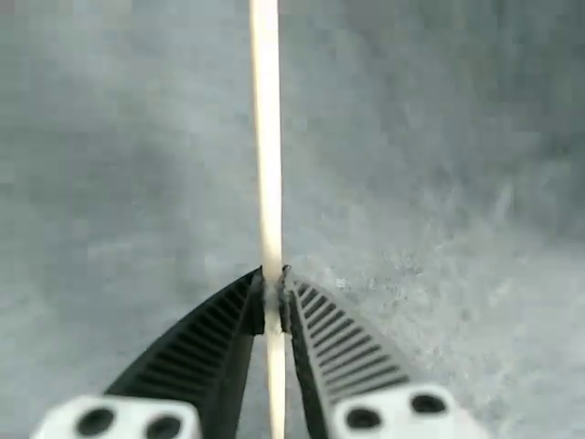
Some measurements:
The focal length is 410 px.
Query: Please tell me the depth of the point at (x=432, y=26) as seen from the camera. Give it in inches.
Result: 6.0in
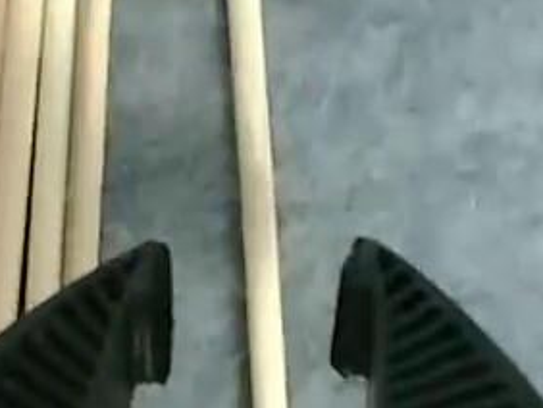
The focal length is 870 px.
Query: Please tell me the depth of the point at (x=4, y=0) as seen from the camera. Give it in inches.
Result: 5.8in
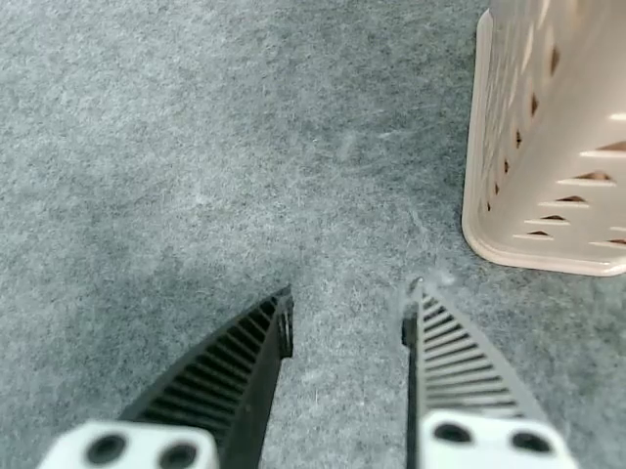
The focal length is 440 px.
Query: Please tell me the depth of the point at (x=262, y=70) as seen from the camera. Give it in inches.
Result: 9.7in
